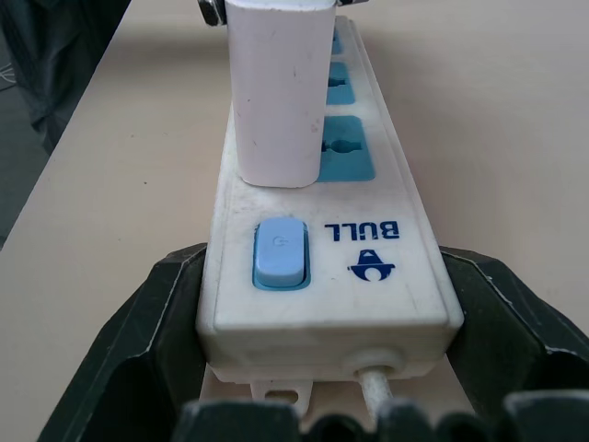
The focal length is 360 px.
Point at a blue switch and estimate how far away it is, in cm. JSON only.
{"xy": [278, 251], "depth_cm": 8.0}
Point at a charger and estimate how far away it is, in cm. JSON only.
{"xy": [277, 92], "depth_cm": 8.0}
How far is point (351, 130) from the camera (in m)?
0.114
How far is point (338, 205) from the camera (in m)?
0.093
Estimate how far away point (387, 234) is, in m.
0.086
